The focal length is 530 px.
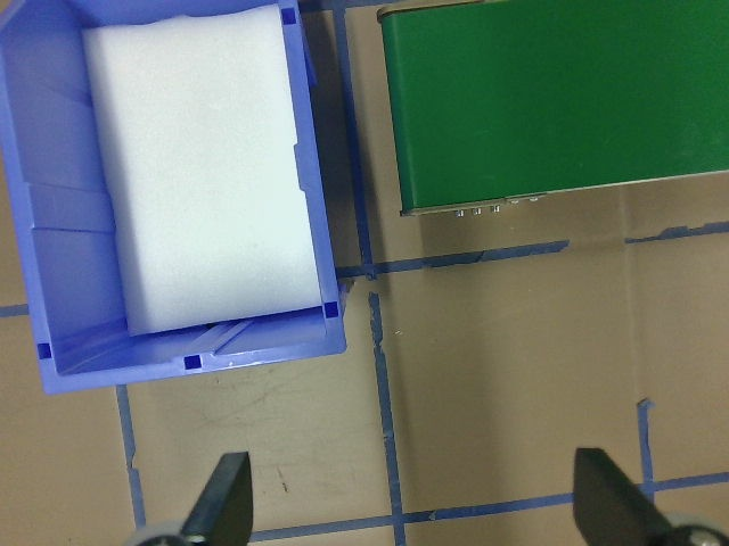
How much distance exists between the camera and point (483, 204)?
1.338 ft

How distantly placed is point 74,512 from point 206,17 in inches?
18.11

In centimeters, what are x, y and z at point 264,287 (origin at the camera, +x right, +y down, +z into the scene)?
(-8.8, 1.2, 44.2)

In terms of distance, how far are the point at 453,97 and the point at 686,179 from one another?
234mm

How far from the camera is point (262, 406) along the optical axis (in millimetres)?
484

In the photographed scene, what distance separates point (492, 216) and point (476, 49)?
14.2 centimetres

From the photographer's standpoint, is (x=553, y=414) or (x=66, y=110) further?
(x=553, y=414)

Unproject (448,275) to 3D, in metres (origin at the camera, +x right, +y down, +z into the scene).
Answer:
(0.071, 0.002, 0.475)

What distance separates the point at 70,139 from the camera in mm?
401

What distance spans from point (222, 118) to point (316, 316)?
7.15 inches

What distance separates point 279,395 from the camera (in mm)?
483

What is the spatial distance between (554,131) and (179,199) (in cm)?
30.6

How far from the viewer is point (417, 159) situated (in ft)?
1.325

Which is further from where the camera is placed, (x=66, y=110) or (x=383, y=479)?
(x=383, y=479)

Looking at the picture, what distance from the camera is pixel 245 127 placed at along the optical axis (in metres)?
0.437

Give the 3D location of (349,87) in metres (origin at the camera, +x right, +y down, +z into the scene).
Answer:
(-0.018, -0.164, 0.462)

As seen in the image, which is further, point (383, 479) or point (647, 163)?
point (383, 479)

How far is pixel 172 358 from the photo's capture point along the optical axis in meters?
0.346

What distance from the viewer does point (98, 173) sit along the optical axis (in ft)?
1.414

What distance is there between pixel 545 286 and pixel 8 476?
0.524 m

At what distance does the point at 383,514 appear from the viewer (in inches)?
19.34
